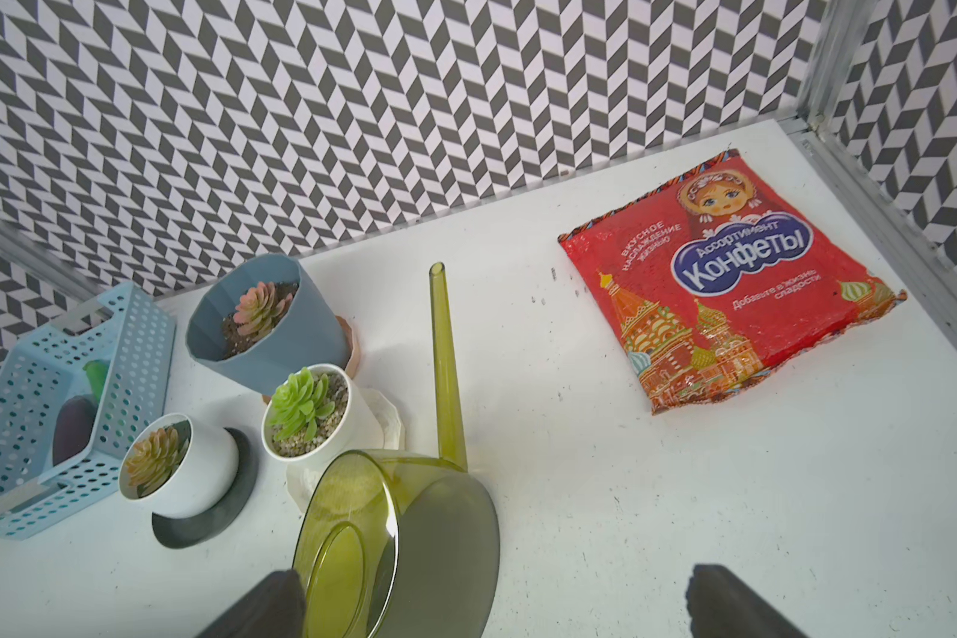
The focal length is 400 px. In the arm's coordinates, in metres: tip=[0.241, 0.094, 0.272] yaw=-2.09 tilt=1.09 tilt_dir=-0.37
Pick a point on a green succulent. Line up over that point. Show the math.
Green succulent: pixel (300, 404)
Spot straight below the gripper: (577, 632)
Offset right in the image ≈ -0.212 m
Offset up in the image ≈ 0.156 m
Image right, in the arm's axes = (cos(yaw), sin(yaw)) = (cos(-2.09), sin(-2.09)) = (-0.496, -0.868)
Image up, in the arm's axes = (-sin(yaw), cos(yaw)) = (0.868, -0.496)
Move = offset right × image right + offset up × image up = -0.212 × (-0.496, -0.868) + 0.156 × (0.868, -0.496) = (0.241, 0.107) m
Target = tip + move = (0.241, 0.094) + (0.241, 0.107) = (0.482, 0.201) m
Distance to move = √(0.241² + 0.107²) = 0.264 m
Lined up before moving (within 0.02 m)? 0.264 ≥ 0.02, so no
